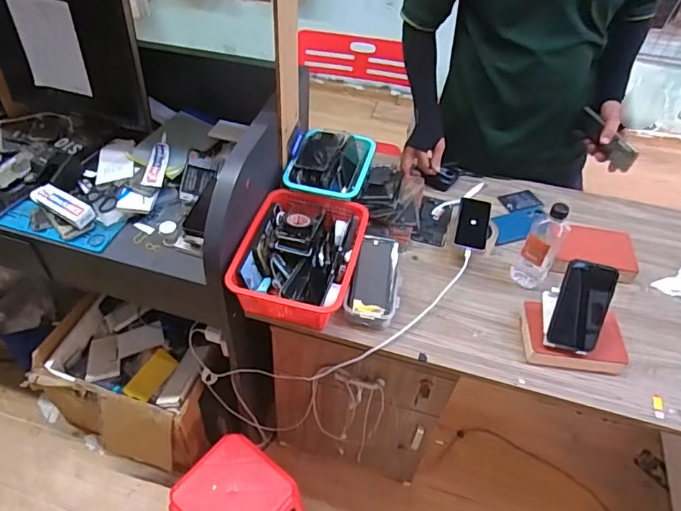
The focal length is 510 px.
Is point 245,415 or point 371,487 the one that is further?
point 371,487

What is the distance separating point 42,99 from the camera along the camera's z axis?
1223 millimetres

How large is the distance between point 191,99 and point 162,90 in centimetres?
9.0

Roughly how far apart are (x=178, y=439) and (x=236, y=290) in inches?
23.47

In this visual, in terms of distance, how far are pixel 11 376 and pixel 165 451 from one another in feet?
2.221

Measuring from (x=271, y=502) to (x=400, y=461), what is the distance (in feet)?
1.118

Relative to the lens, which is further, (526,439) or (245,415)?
(526,439)

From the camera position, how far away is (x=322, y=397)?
1210 millimetres

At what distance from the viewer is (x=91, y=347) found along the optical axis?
146.2cm

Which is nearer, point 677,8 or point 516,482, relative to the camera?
point 516,482

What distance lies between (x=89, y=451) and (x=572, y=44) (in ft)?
5.367

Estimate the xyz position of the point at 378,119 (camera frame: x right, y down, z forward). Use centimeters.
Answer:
(20.2, -73.5, 279.5)

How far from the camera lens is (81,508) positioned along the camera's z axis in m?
1.378

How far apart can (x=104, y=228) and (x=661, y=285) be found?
1.141 m

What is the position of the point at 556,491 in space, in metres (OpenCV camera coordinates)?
(0.595, 0.652, 1.475)

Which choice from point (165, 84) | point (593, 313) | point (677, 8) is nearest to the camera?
point (593, 313)

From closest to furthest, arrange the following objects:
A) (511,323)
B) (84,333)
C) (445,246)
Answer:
(511,323) → (445,246) → (84,333)

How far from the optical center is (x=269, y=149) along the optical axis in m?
1.017

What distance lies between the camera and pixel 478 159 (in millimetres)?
1274

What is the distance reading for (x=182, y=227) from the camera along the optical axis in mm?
1025

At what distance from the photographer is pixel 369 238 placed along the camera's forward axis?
100.9 centimetres

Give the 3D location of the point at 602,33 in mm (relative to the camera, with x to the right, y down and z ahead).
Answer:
(548, -467, 1129)

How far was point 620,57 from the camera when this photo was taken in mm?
1187
